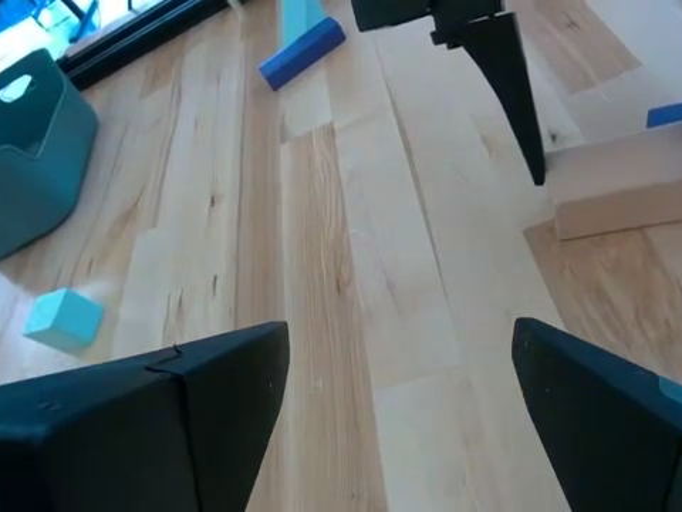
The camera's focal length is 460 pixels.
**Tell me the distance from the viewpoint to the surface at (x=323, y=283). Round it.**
approximately 26cm

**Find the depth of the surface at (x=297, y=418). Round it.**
approximately 22cm

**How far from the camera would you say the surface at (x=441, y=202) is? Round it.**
approximately 25cm

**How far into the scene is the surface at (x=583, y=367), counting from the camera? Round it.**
approximately 8cm

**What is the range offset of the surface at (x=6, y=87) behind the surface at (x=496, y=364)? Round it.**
approximately 31cm

